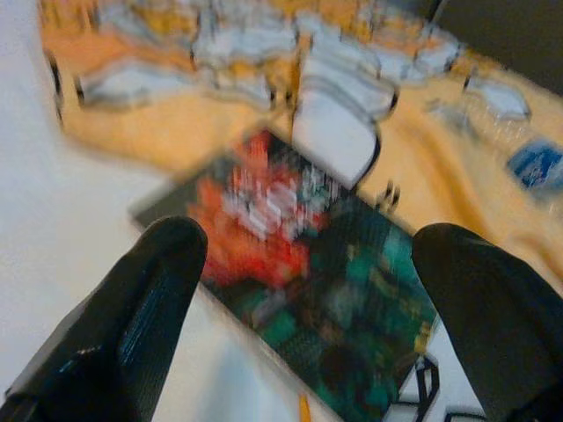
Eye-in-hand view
**Check which of the surface at x=502, y=219 and the surface at x=6, y=230 is farther from the camera.
a: the surface at x=502, y=219
b: the surface at x=6, y=230**
a

**dist the surface at x=502, y=219 to the surface at x=6, y=230?
a: 369 mm
b: 192 mm**
a

**Depth to the surface at x=307, y=202, please.
a: 587 mm
b: 271 mm
c: 125 mm**
b

